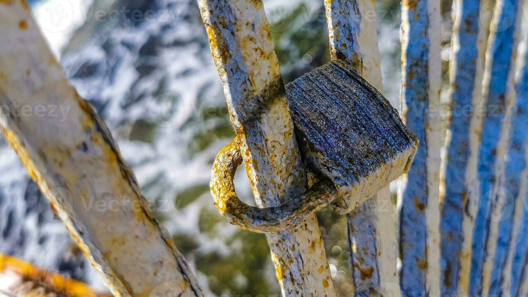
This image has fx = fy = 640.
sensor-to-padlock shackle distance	17.4 cm
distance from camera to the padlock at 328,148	18.7 cm
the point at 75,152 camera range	14.7 cm
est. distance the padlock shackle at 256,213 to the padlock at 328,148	2.9 cm
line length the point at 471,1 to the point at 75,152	17.3 cm
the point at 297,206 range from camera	17.6 cm
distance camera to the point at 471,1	26.1 cm
